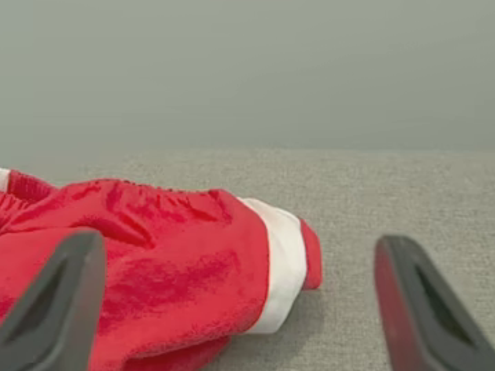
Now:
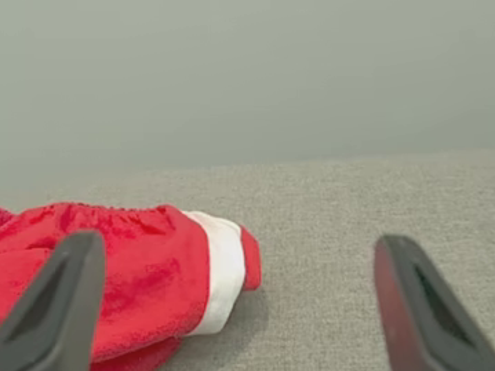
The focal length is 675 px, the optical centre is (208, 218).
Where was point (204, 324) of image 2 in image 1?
[261, 323]
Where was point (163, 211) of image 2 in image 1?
[215, 196]
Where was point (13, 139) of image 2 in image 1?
[46, 107]
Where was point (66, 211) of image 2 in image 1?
[113, 188]
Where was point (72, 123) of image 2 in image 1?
[108, 94]
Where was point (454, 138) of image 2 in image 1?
out of view
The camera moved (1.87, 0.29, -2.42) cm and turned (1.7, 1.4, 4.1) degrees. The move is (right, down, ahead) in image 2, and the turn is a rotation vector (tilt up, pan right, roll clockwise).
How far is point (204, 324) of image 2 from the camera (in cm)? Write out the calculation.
Same point in image 1: (261, 323)
Lens distortion: small
Corrected for the turn = (261, 323) rotated by (-1.7, -1.4, -4.1) degrees = (253, 340)
Shift in x = 253 - 204 = 49 px
Pixels from centre = 253 - 208 = 45 px
Depth = (focal length * move right - pixels from centre * move ahead) / shift = (675 * 1.87 - 45 * (-2.42)) / 49 = (1262.25 - (-108.9)) / 49 = 1371.15 / 49 = 28.0 cm
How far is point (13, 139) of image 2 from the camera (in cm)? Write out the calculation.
Same point in image 1: (46, 107)
Lens distortion: small
Corrected for the turn = (46, 107) rotated by (-1.7, -1.4, -4.1) degrees = (22, 139)
Shift in x = 22 - 13 = 9 px, too small to triangulate
Estimated depth ~ 83.0 cm
